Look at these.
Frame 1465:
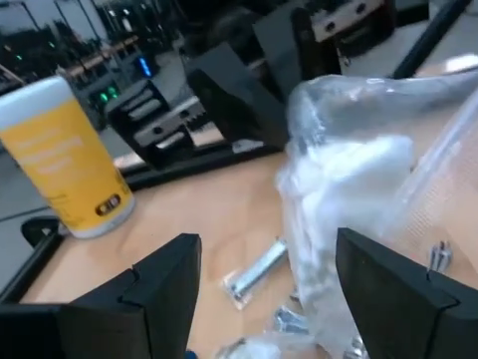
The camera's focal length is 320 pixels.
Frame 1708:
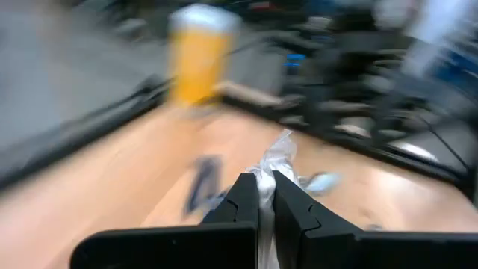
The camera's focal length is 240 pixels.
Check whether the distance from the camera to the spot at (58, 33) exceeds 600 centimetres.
no

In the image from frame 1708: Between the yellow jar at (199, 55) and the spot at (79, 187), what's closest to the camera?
the spot at (79, 187)

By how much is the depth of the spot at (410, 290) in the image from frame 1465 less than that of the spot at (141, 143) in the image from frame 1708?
36.2 centimetres

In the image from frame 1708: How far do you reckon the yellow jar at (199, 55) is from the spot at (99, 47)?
353.5 centimetres

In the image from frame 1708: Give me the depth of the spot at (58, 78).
232.3 centimetres

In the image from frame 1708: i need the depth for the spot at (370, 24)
30.0 centimetres

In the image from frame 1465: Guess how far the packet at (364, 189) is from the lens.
11.1 centimetres

